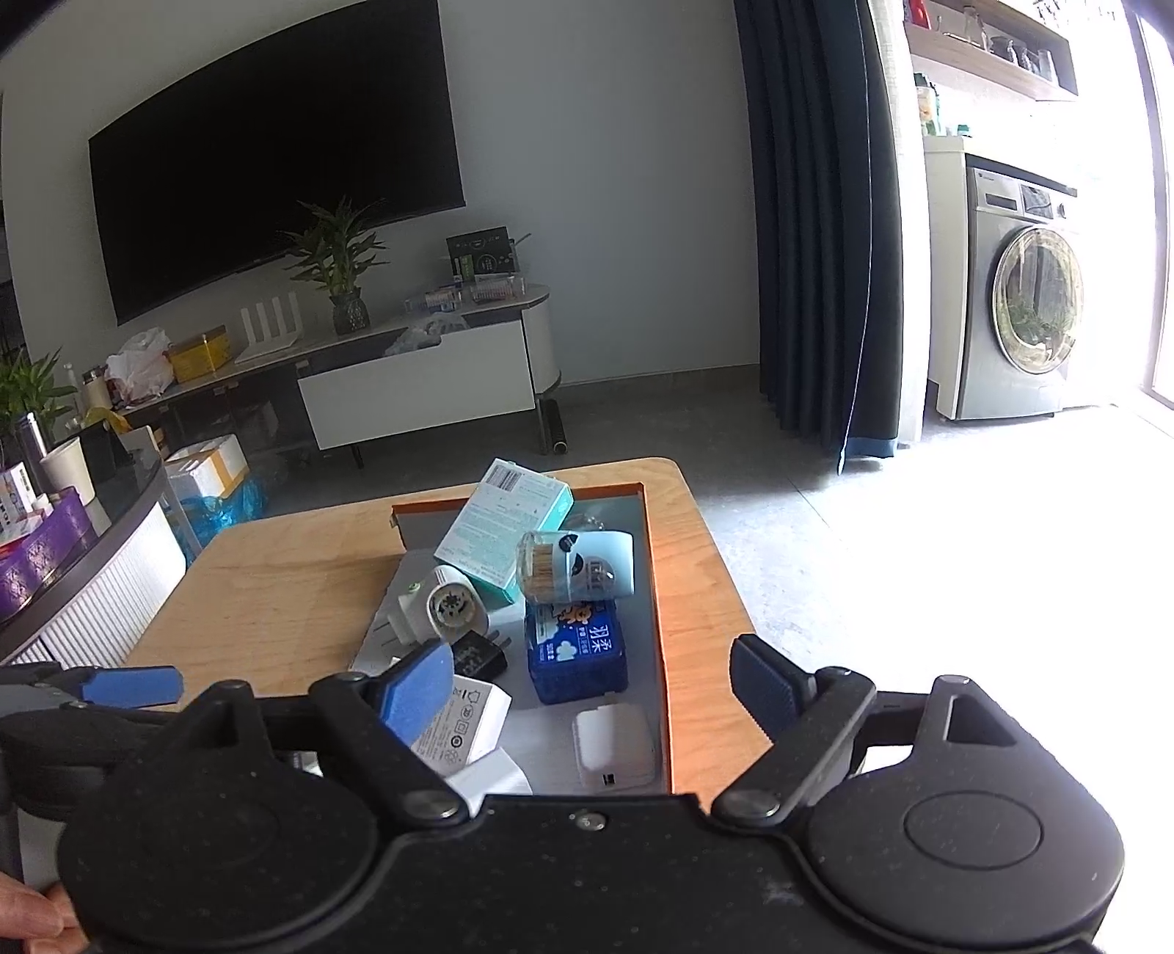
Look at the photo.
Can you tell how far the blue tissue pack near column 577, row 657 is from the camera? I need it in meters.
Depth: 0.300 m.

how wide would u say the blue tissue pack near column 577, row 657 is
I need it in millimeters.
I'd estimate 56 mm.

